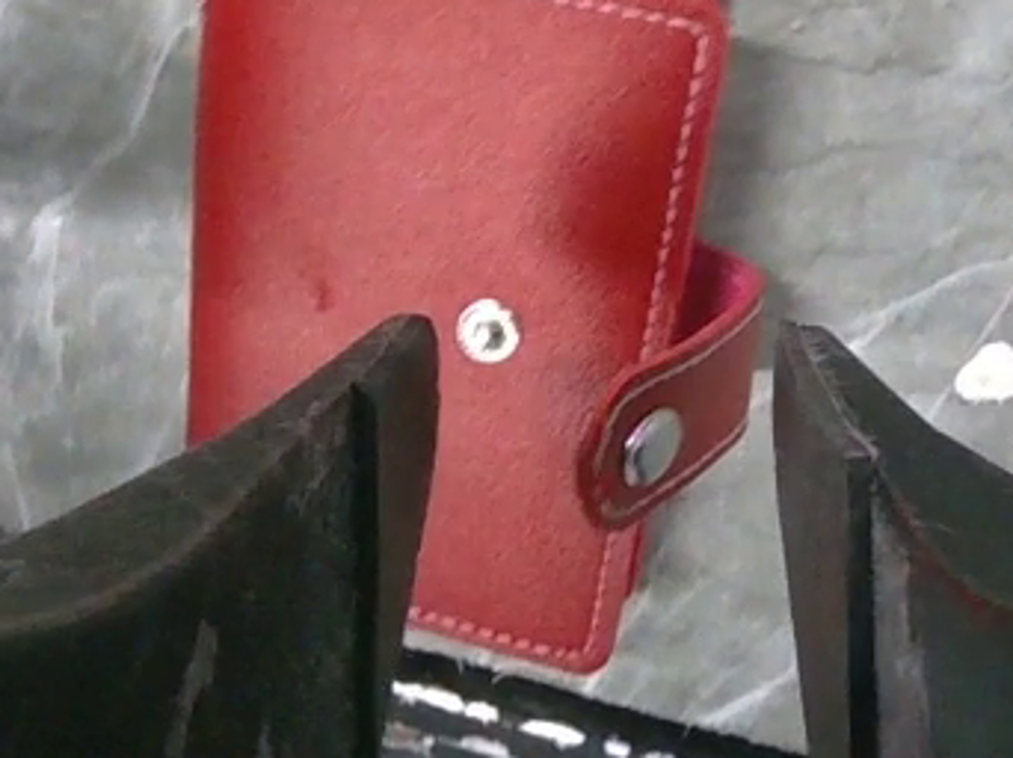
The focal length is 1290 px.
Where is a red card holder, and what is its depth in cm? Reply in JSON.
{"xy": [460, 63], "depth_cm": 17.0}
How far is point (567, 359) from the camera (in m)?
0.179
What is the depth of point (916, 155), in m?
0.179
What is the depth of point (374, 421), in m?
0.120
